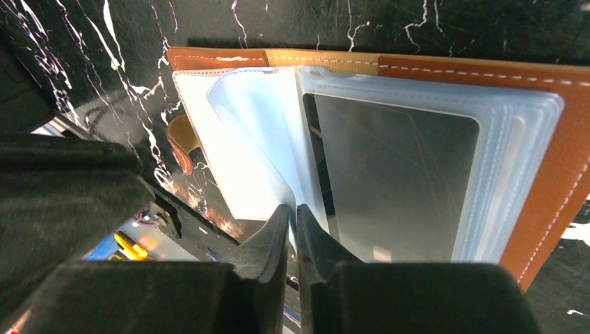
<question>Pulling the wallet seen at (426, 149) to centre it in the picture: is the leading edge its right or left side?</question>
<answer>Left.</answer>
<question>Of the gripper's left or right sides in the wrist camera view, which one has the wallet seen at (426, 149)?</question>
<answer>Right.</answer>
<question>After flipping this image so top swaps with bottom, is the brown card holder seen at (560, 189) on the right or left?</question>
<answer>Right.</answer>
<question>If you were aiming the camera, would you swing it right or left to put the brown card holder seen at (560, 189) dead centre?</question>
<answer>Right.</answer>
